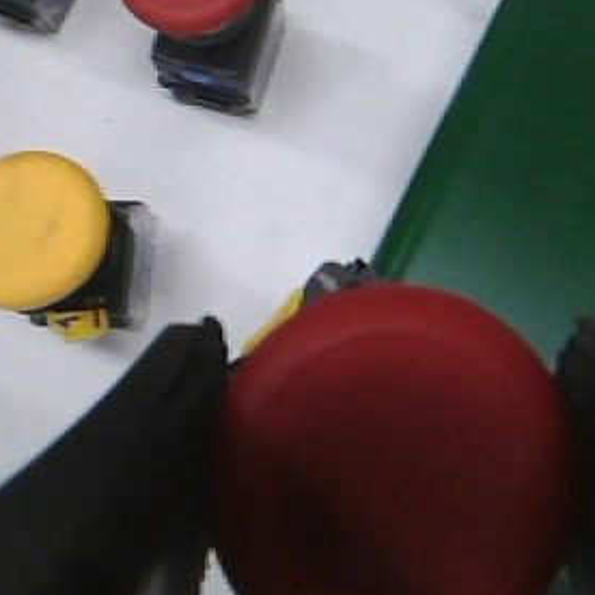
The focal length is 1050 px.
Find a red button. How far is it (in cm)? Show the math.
Location: (395, 503)
Edge pixels: (219, 461), (572, 502)
Size in the image = √((572 - 219)² + (502 - 461)²) = 355 px
Real size ≈ 3.7 cm
Depth = focal length · real size / size in the image = 1050 · 3.7 / 355 = 10.9 cm
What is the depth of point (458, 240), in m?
0.255
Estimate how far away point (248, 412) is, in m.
0.110
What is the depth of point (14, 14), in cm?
32.8
